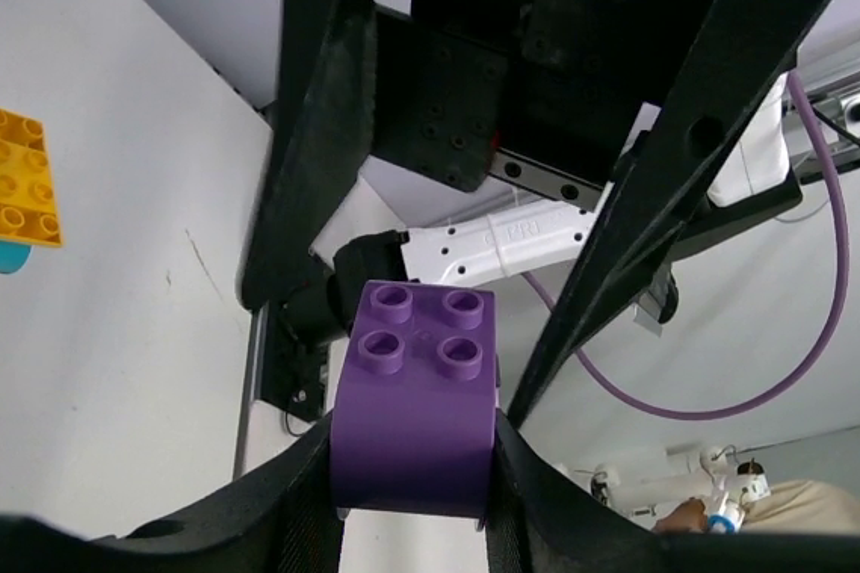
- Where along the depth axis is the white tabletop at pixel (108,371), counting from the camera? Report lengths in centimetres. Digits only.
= 40.1
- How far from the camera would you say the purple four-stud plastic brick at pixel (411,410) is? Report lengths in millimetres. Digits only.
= 111
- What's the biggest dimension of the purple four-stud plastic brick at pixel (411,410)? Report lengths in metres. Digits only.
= 0.050
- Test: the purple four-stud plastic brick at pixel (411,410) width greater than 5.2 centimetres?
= No.
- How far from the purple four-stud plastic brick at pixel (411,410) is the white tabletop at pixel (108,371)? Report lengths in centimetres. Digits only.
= 36.4
